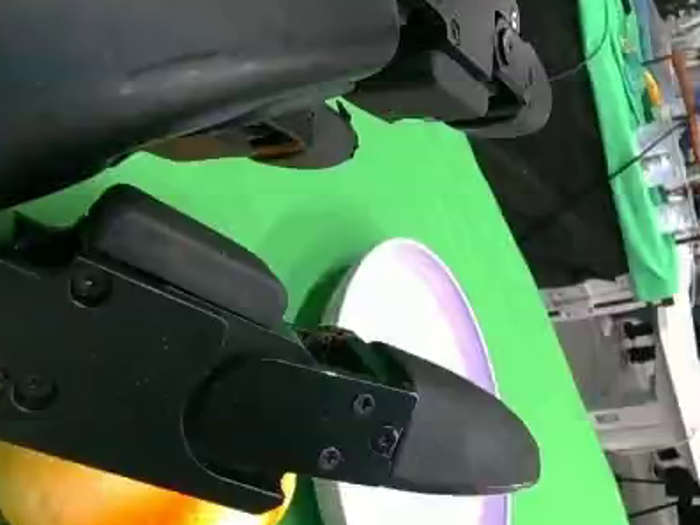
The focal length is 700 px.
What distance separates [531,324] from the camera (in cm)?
62.4

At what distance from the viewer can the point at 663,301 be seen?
115.1cm

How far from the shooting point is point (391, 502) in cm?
33.4

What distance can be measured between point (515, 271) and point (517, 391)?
12.2 centimetres

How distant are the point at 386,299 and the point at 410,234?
78mm

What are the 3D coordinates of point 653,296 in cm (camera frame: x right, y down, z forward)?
(50.5, 5.7, 112.1)

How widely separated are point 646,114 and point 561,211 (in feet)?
0.94

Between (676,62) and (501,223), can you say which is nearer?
(501,223)

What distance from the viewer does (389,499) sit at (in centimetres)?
33.5

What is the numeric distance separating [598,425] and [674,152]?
0.65 meters

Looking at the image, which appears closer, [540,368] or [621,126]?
[540,368]

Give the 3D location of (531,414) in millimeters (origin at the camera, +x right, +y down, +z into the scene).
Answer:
(150, 126, 566)

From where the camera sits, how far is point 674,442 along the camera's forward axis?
1.33 meters

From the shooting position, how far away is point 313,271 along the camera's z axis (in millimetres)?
327

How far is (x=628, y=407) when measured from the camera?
1.38 m

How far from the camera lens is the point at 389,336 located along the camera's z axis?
36.8 centimetres

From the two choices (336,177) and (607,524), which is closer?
(336,177)
